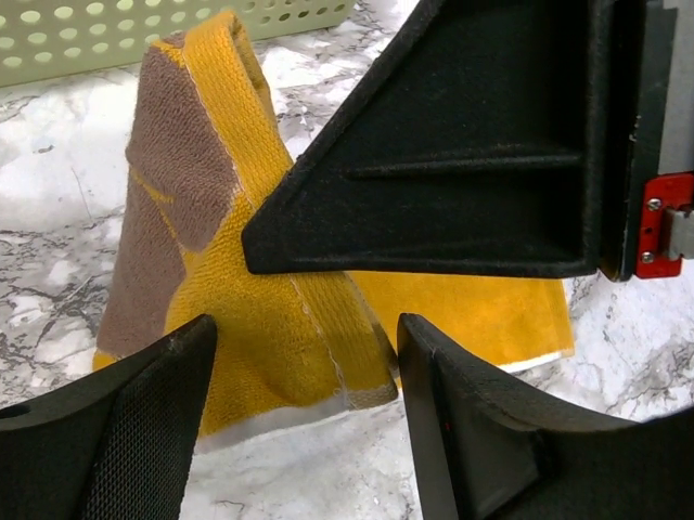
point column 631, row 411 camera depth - 370mm
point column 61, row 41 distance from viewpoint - 240mm
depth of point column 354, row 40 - 360mm
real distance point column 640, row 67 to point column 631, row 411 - 372mm
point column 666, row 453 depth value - 39mm
